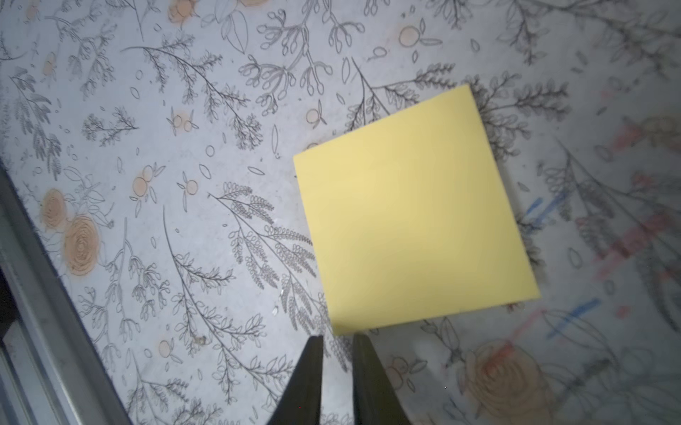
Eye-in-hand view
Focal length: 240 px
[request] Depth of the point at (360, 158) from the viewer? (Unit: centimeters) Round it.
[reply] Approximately 10 cm.
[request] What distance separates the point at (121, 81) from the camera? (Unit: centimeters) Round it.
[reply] Maybe 16 cm.
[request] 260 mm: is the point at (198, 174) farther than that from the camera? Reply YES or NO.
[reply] NO
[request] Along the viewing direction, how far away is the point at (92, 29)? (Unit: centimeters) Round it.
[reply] About 17 cm.
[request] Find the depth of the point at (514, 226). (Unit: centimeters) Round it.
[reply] 9 cm.
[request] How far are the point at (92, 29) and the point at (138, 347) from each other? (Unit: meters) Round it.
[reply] That's roughly 0.21 m.
